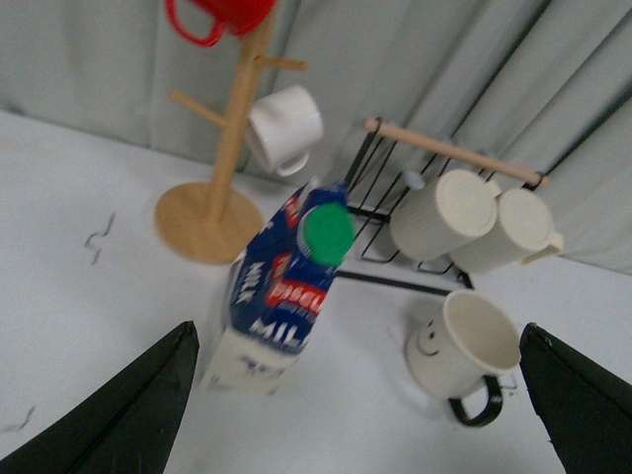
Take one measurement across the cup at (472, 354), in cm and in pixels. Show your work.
Actual size: about 11.2 cm
Edge pixels: (436, 396), (507, 315)
Size in pixels = sqrt((507 - 436)^2 + (396 - 315)^2) = 108 px
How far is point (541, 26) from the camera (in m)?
0.397
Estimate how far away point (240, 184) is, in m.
0.537
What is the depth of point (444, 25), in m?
0.400
